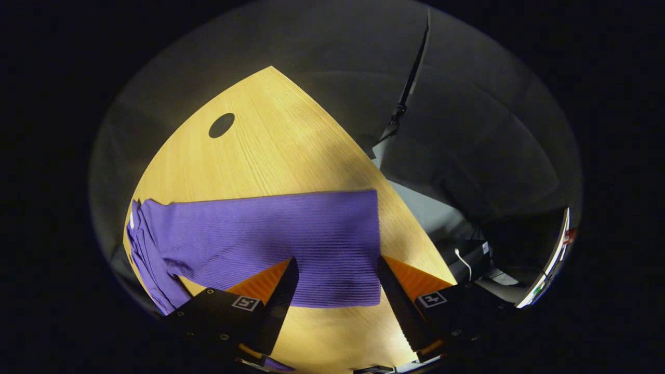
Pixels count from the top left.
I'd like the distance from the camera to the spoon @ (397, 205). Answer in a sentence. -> I can't tell, because I don't see any spoon.
